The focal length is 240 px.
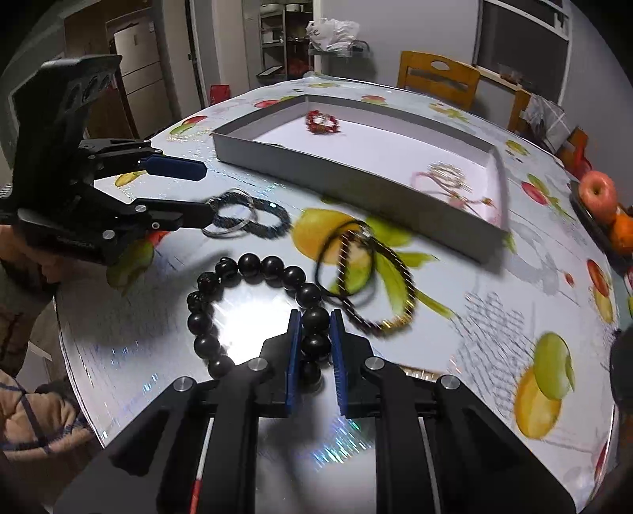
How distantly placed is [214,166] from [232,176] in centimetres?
3.9

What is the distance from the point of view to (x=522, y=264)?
0.510 feet

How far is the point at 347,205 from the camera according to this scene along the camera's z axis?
0.647 feet

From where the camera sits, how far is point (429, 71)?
83.4 cm

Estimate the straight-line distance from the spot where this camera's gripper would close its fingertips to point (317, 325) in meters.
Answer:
0.012

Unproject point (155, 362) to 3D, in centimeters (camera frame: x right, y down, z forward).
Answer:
(-9.4, 6.1, 11.3)

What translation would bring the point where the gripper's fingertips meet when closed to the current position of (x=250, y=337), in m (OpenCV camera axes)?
(-0.036, 0.007, -0.002)

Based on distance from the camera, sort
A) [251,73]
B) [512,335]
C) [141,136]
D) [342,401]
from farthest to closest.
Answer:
[141,136]
[251,73]
[512,335]
[342,401]

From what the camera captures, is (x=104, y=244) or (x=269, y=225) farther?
(x=269, y=225)

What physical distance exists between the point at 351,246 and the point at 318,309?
62mm

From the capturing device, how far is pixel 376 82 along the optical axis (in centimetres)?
112.8

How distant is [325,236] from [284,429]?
0.128m

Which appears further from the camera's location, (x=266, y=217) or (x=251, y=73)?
(x=251, y=73)

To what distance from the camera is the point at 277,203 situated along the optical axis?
20.0 centimetres

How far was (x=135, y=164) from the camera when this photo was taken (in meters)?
0.150

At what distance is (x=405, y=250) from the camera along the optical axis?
16.6 cm

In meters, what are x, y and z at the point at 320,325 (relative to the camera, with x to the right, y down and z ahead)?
(0.003, 0.033, 0.118)

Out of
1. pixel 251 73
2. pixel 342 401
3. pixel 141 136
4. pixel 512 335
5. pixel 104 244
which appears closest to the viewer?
pixel 342 401

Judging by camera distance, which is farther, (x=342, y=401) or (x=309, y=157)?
(x=309, y=157)

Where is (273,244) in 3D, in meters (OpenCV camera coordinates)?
(-0.029, -0.011, 0.171)

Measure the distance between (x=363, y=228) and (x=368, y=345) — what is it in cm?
10.3

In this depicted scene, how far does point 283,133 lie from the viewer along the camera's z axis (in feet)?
0.967

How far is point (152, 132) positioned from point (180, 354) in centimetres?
370.5

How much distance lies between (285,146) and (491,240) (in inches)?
9.35

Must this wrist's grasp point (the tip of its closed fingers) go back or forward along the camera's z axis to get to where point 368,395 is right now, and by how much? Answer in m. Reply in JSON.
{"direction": "back", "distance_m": 0.065}

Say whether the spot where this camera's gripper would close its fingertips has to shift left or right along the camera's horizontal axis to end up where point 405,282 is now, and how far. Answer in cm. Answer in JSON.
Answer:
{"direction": "right", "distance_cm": 5.7}

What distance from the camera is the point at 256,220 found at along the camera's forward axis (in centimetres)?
18.7
